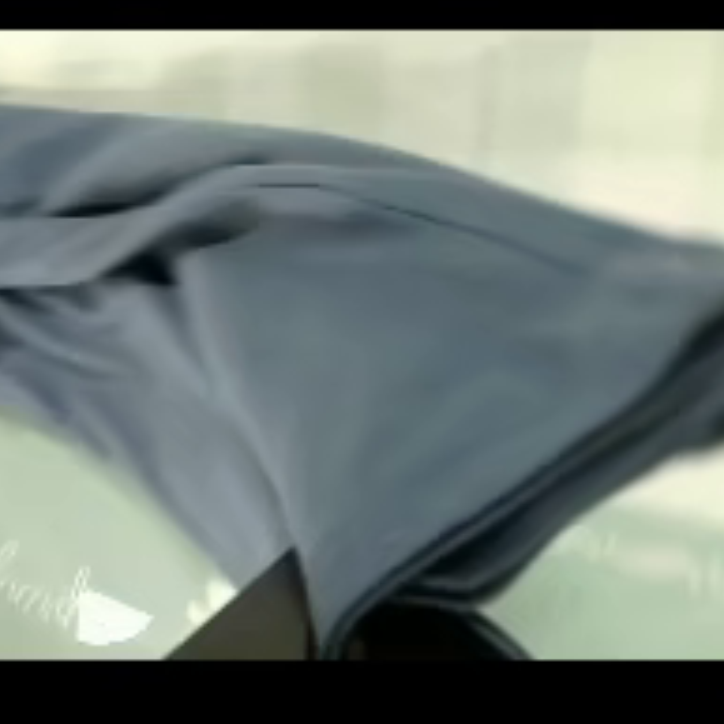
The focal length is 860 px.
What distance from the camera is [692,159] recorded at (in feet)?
0.91

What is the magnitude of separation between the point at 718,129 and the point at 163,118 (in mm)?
234

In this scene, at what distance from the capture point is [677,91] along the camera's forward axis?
10.93 inches

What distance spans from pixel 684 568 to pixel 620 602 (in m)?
0.03

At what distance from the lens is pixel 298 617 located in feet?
0.48

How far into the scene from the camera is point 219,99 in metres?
0.37

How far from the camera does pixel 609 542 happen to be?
31.3 centimetres

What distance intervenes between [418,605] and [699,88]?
0.657ft

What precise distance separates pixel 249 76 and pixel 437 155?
9.5cm

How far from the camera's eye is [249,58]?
0.36 metres

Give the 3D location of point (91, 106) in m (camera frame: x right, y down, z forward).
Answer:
(-0.130, -0.123, 0.415)

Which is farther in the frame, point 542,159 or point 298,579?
point 542,159

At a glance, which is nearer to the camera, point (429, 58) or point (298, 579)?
point (298, 579)

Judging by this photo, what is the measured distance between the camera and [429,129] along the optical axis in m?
0.32

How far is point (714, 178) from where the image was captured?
276 millimetres

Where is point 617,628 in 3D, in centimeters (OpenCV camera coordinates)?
(9.3, 9.7, 31.5)

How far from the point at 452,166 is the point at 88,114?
7.68 inches

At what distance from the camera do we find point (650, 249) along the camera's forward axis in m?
0.29

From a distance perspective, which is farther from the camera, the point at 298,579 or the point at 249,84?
the point at 249,84

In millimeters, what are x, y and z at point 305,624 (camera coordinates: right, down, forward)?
(-10, 45, 145)

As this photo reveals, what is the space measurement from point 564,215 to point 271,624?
0.676 feet
